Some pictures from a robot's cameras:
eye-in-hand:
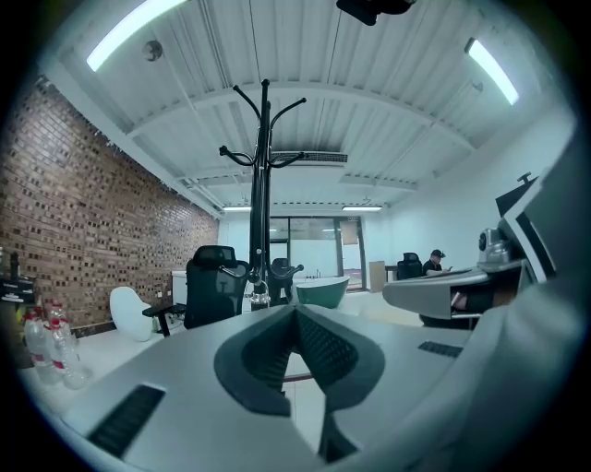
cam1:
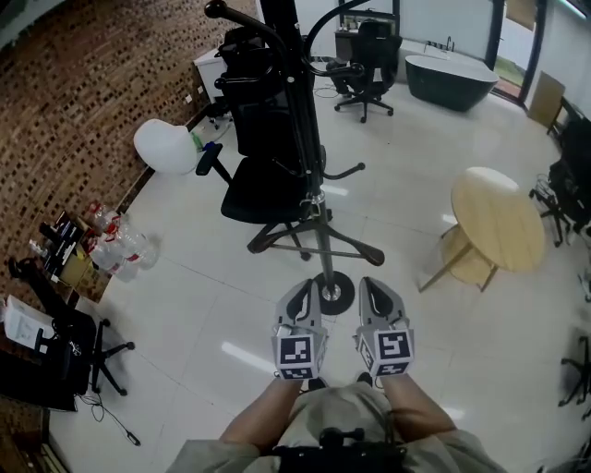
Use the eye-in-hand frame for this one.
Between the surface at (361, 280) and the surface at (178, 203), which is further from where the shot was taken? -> surface at (361, 280)
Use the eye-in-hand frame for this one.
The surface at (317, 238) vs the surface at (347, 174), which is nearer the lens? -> surface at (347, 174)
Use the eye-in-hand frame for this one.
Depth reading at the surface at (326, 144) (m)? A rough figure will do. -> 4.2
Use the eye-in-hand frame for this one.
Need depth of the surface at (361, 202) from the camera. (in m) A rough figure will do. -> 8.7
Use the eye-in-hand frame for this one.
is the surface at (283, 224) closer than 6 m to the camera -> No
